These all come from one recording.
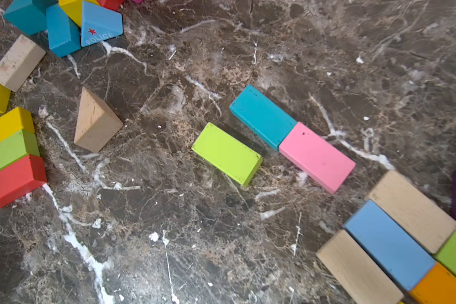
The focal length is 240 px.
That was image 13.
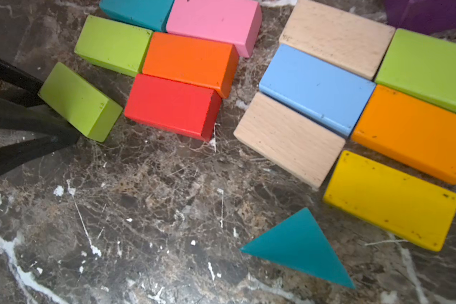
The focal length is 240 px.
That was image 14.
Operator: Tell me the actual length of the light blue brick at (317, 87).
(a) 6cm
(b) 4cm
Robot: a
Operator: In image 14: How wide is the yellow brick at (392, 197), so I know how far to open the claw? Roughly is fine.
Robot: 3cm
